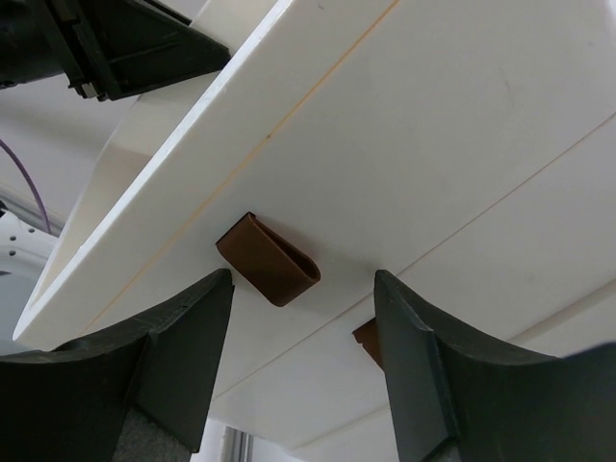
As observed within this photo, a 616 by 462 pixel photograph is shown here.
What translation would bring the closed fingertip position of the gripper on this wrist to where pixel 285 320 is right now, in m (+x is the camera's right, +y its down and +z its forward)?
(-0.008, 0.022, 0.017)

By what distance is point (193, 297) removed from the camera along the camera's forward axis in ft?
0.35

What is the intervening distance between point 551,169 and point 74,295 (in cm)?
18.9

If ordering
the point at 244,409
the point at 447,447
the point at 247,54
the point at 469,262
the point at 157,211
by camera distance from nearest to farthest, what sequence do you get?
the point at 447,447 → the point at 247,54 → the point at 157,211 → the point at 469,262 → the point at 244,409

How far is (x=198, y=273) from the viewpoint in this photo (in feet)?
0.49

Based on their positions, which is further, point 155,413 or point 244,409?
point 244,409

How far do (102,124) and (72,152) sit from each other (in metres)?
0.09

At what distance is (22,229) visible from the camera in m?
0.47

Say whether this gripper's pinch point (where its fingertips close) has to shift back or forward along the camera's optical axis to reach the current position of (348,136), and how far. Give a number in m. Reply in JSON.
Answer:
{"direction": "back", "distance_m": 0.031}

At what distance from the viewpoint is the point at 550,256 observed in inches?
6.00

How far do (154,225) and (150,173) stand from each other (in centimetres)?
2.0

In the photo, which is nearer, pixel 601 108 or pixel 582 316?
pixel 601 108

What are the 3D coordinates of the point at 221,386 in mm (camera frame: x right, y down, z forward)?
(-50, 83, 196)

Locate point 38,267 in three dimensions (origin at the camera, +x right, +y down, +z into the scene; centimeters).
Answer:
(-34.4, 4.8, 46.2)

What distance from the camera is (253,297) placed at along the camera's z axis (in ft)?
0.52

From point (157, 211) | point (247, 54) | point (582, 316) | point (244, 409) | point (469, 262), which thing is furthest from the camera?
point (244, 409)

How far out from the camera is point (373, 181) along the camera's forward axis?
5.04 inches

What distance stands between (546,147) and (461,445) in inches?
4.03

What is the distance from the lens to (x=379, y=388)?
201mm

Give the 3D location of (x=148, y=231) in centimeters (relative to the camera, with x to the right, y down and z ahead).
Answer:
(-6.1, 0.1, 13.6)

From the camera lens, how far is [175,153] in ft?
0.39

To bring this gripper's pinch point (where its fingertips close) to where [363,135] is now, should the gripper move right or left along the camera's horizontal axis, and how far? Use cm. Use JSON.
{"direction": "right", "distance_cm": 2.0}

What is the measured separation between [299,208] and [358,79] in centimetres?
4.7

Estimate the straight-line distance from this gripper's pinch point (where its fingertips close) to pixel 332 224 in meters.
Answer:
0.03

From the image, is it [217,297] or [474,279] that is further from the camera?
[474,279]

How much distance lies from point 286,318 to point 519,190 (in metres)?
0.10

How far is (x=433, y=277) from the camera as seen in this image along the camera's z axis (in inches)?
6.12
